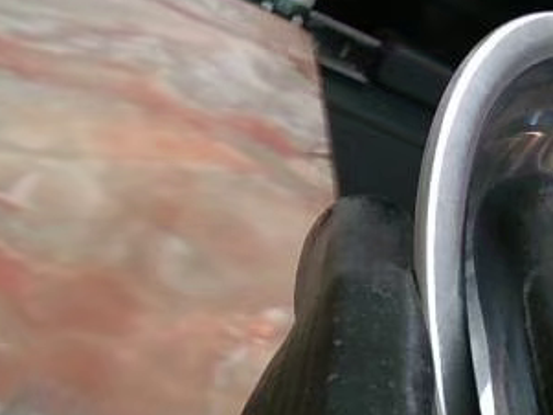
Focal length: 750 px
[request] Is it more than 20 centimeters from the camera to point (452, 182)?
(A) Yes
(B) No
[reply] (B)
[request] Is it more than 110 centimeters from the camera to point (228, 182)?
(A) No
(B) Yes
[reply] (A)
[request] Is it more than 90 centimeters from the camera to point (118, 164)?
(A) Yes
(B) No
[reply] (B)
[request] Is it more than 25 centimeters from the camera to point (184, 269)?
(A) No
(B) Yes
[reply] (B)
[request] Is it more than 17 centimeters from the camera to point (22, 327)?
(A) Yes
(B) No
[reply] (A)
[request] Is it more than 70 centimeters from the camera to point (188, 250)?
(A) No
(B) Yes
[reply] (A)
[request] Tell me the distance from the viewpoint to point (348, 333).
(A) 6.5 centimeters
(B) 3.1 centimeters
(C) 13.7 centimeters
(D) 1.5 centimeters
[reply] (A)
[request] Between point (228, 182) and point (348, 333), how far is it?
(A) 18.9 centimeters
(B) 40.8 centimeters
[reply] (B)
